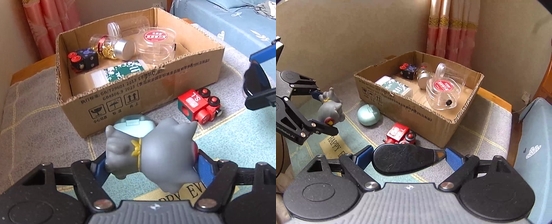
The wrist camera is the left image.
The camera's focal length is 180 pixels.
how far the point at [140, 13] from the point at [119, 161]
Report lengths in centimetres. 38.7 centimetres
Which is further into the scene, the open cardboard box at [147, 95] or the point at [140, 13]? The point at [140, 13]
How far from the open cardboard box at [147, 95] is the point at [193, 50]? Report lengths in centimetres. 15.8 centimetres
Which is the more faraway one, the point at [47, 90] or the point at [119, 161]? The point at [47, 90]
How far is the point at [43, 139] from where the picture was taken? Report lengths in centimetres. 25.6 centimetres
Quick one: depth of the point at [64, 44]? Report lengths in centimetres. 36.6 centimetres
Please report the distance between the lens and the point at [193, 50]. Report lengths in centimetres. 32.3 centimetres
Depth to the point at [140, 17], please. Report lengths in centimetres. 39.5 centimetres
